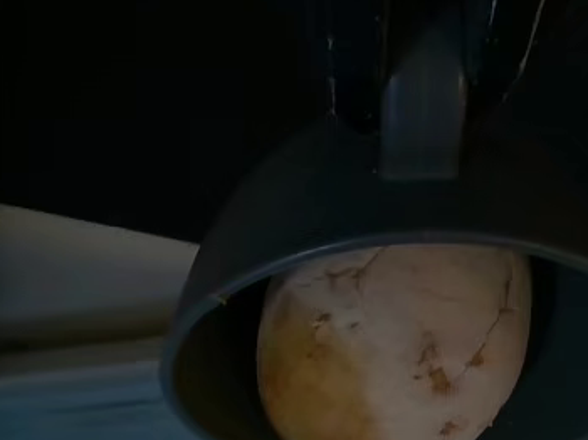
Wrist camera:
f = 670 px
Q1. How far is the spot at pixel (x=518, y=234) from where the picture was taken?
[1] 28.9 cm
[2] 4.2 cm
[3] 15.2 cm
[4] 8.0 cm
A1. 4

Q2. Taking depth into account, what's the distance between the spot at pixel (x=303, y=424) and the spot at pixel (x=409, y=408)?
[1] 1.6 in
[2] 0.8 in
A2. 2

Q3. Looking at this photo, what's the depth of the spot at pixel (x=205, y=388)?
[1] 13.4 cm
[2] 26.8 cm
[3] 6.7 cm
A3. 1

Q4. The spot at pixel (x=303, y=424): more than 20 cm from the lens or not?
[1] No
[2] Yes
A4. 1

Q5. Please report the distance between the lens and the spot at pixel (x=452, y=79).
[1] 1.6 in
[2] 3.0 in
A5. 2

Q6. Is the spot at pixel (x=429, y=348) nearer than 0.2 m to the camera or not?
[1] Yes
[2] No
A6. 1

